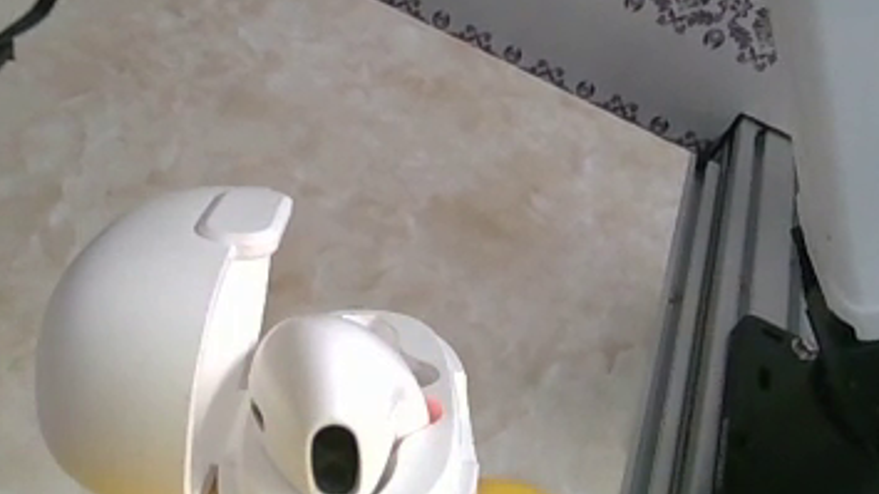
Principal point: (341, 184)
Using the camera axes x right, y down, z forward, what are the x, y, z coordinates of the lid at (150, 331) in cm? (-1.4, 1.1, 7.1)
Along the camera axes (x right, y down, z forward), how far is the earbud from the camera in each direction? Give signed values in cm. (-0.1, 1.5, 7.3)
